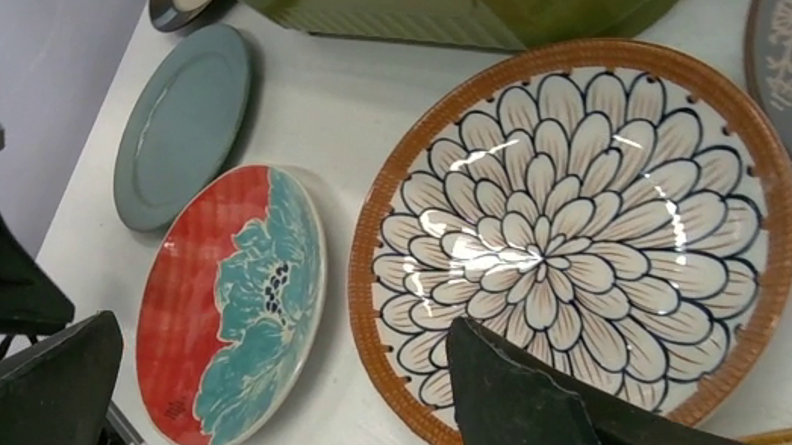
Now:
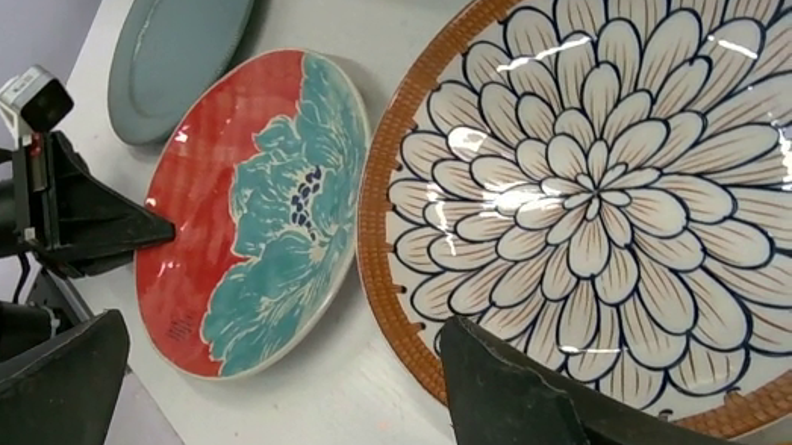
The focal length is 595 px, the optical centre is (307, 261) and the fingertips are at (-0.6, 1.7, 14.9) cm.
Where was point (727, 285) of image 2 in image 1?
[648, 329]
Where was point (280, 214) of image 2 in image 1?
[257, 303]
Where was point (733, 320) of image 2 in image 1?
[655, 357]
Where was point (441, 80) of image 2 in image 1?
[411, 171]
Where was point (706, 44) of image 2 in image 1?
[616, 139]
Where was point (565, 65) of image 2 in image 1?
[511, 156]
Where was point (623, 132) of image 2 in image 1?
[560, 209]
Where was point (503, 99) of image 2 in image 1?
[463, 184]
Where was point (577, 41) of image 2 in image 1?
[519, 138]
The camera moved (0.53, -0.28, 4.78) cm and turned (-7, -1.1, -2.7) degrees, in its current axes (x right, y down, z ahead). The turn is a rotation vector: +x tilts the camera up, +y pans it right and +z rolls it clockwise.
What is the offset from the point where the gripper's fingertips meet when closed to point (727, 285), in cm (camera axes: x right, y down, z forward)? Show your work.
In image 1: (648, 329)
Lens distortion: small
Corrected for the turn = (648, 329) rotated by (7, 1.1, 2.7) degrees = (659, 273)
Shift in x = 659 − 727 = -68 px
Pixels from centre = 659 − 307 = 352 px
Depth = (focal length × move right − pixels from centre × move ahead) / shift = (595 × 0.53 − 352 × 4.78) / (-68) = (315.35 − 1682.56) / (-68) = -1367.21 / (-68) = 20.1 cm
Right of the camera ≈ 14.4 cm
Down from the camera ≈ 0.8 cm
From the fingertips = (right, down, depth) − fingertips = (14.4, 0.8, 20.1) − (-0.6, 1.7, 14.9) = (15.0, -0.9, 5.2) cm
Is that point where the fingertips would close? no
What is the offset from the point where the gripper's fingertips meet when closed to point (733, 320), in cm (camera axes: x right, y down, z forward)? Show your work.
In image 1: (655, 357)
Lens distortion: small
Corrected for the turn = (655, 357) rotated by (7, 1.1, 2.7) degrees = (662, 301)
Shift in x = 662 − 733 = -71 px
Pixels from centre = 662 − 307 = 355 px
Depth = (focal length × move right − pixels from centre × move ahead) / shift = (595 × 0.53 − 355 × 4.78) / (-71) = (315.35 − 1696.9) / (-71) = -1381.55 / (-71) = 19.5 cm
Right of the camera ≈ 14.2 cm
Down from the camera ≈ 1.9 cm
From the fingertips = (right, down, depth) − fingertips = (14.2, 1.9, 19.5) − (-0.6, 1.7, 14.9) = (14.8, 0.2, 4.6) cm
Is that point where the fingertips would close? no
